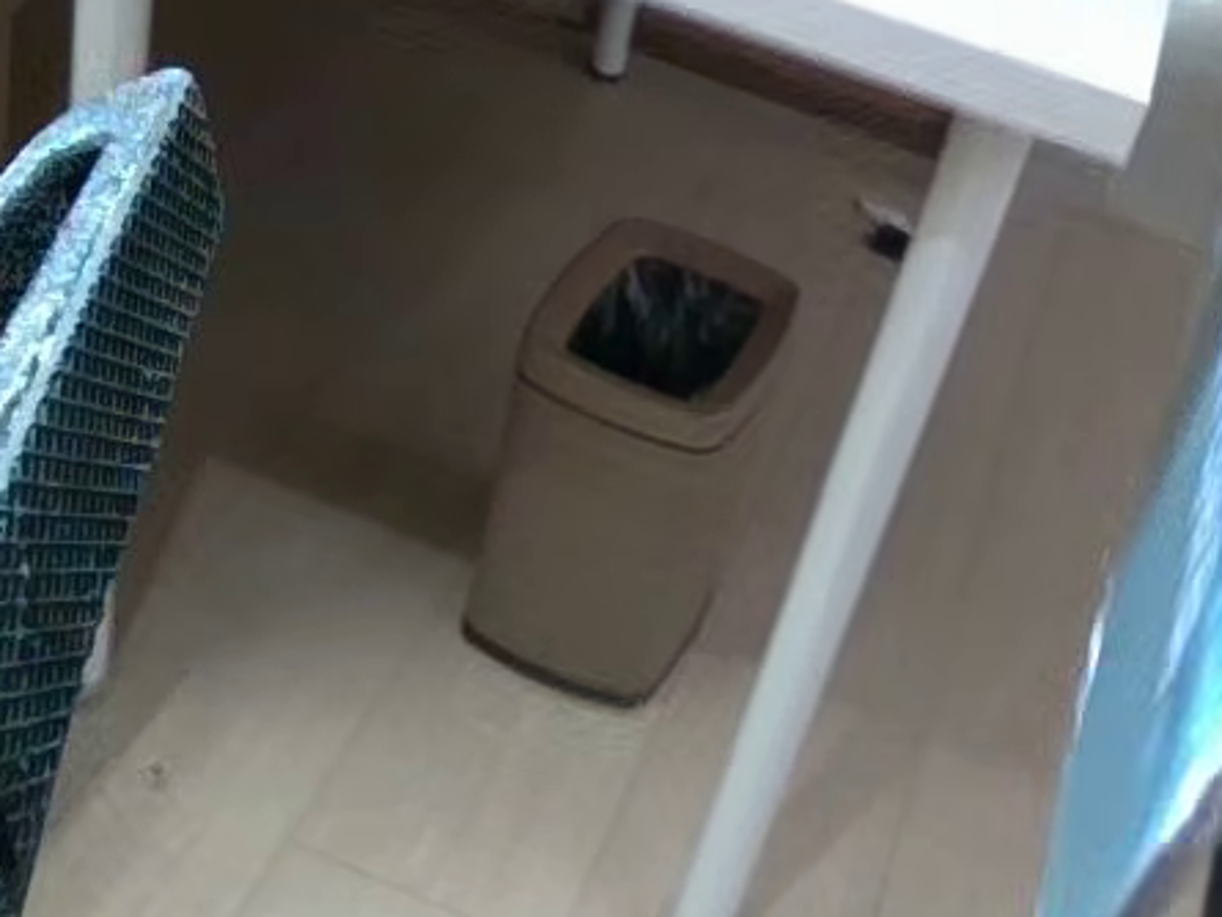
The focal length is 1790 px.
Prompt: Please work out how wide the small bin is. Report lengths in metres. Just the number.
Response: 0.17

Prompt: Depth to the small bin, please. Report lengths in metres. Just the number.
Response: 1.32

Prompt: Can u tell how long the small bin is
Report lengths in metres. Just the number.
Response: 0.35

